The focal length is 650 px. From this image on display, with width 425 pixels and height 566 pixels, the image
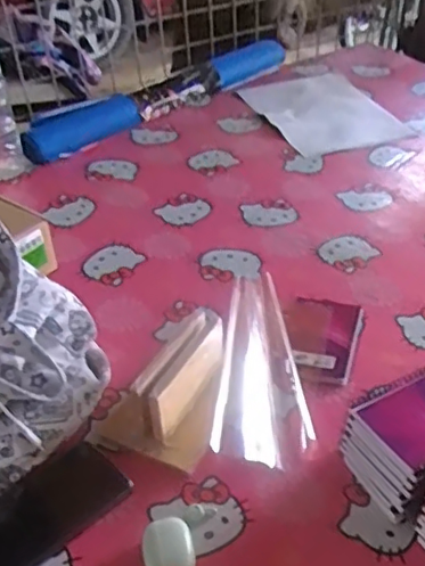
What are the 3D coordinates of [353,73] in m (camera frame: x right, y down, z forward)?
(0.294, -0.426, 1.405)

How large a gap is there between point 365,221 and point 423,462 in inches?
19.58

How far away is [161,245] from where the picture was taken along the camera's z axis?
2.984 feet

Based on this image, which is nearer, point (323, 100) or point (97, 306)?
point (97, 306)

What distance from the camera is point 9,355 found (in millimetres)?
621

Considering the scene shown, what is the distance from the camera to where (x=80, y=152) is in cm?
111.9

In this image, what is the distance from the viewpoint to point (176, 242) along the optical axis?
916 mm

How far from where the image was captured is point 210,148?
1.12 m

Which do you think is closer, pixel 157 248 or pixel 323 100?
pixel 157 248

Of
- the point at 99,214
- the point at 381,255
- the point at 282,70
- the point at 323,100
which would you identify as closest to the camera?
the point at 381,255

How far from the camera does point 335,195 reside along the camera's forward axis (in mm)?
999

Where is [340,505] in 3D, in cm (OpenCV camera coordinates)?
(11.7, 20.3, 56.9)

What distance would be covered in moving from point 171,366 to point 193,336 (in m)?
0.05

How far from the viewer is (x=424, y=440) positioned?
0.54m

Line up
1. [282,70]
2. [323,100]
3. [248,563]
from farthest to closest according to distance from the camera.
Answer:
1. [282,70]
2. [323,100]
3. [248,563]

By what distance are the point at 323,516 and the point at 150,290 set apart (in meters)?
0.38

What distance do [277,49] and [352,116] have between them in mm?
289

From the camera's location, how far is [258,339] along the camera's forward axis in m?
0.72

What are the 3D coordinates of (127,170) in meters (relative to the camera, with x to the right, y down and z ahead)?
(-0.134, -0.175, 1.088)

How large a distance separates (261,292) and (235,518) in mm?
312

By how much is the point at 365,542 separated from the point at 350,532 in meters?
0.02

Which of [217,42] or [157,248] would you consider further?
[217,42]

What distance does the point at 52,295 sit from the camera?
67.9 cm
